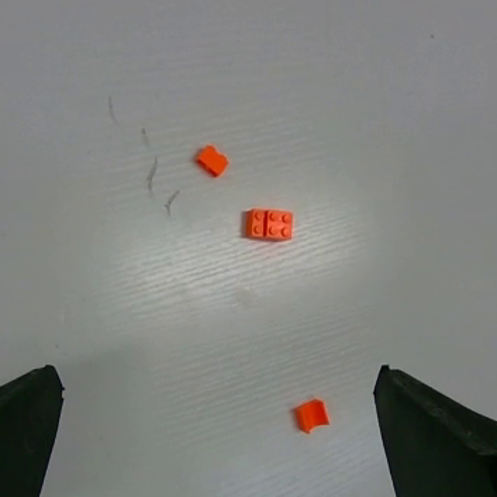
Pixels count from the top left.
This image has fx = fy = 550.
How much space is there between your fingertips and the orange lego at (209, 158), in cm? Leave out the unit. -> 19.2
